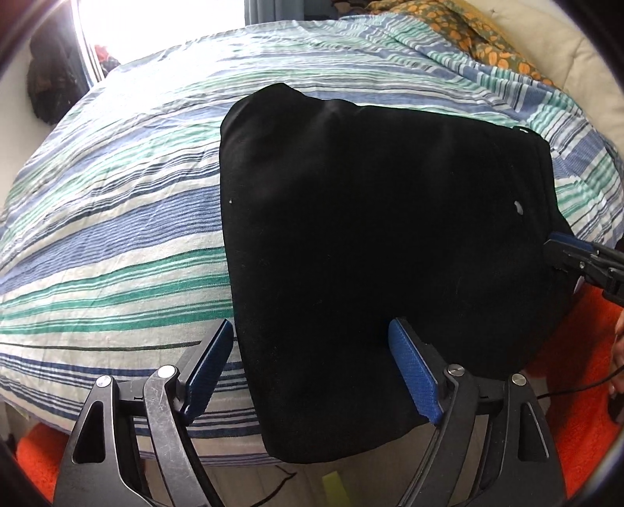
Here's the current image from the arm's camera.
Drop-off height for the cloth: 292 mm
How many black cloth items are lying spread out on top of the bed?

One

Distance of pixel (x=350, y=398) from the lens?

9.4 centimeters

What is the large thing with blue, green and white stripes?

A bed cover

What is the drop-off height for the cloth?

The drop-off height for the cloth is 292 mm.

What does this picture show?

A piece of black fabric lies on a bed with a striped cover, with black gripper jaws with blue pads in the foreground.

